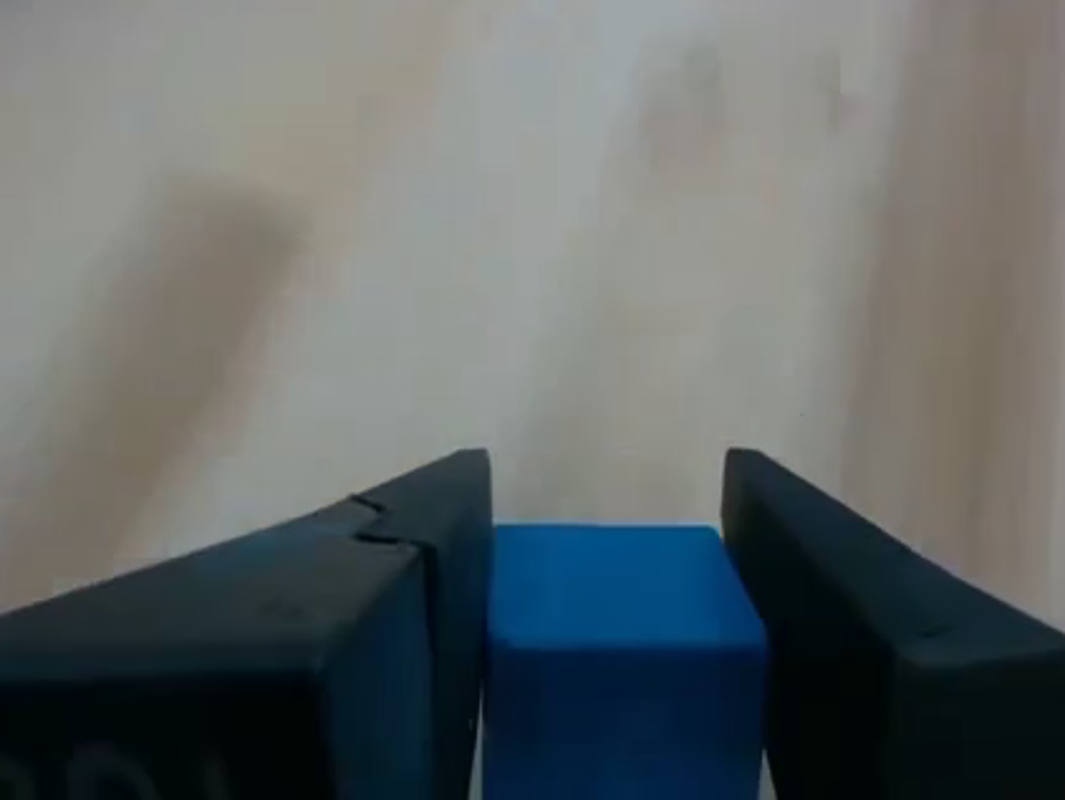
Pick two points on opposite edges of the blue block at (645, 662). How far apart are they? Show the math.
True size ≈ 2.7 cm
Endpoints: (488, 662), (765, 662)
Apparent size = 765 - 488 = 277 px
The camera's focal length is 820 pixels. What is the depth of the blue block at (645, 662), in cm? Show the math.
Distance from the camera = focal length × true size / apparent size = 820 × 2.7 / 277 = 8.0 cm
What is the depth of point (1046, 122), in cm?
17.3
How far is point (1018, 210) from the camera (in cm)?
16.1
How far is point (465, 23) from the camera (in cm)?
18.1
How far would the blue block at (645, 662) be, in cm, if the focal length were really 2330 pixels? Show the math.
Distance from the camera = focal length × true size / apparent size = 2330 × 2.7 / 277 = 22.7 cm
